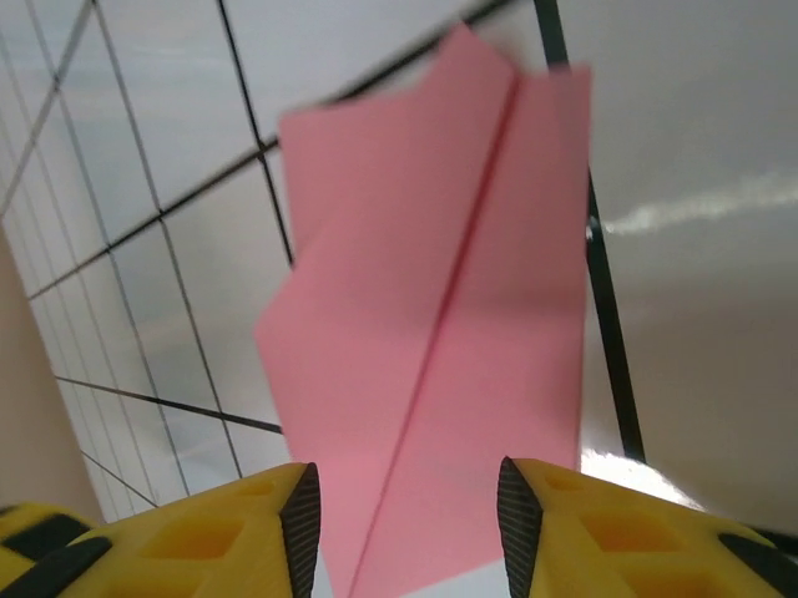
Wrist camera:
Query: Would a 8 cm advance of the TCP along its approach vector fall short of the plane located at x=437, y=313? Yes or no?
Result: No
Query: Move the end effector until it points at the plane located at x=437, y=313 — how far in each direction, sideways and vertical, in cm? Tell me briefly.
Result: Move 0.7 cm to the right and 1.6 cm up.
